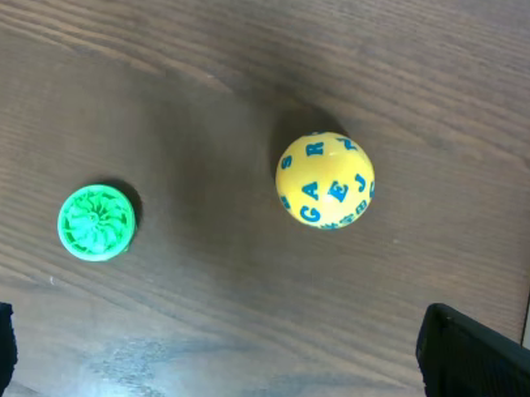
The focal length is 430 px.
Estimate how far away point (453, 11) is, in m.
0.369
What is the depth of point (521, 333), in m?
0.304
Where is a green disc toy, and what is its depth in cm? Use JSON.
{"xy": [95, 220], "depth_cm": 28.6}
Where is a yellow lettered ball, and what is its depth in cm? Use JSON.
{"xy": [325, 178], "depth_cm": 26.1}
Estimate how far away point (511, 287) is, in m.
0.312
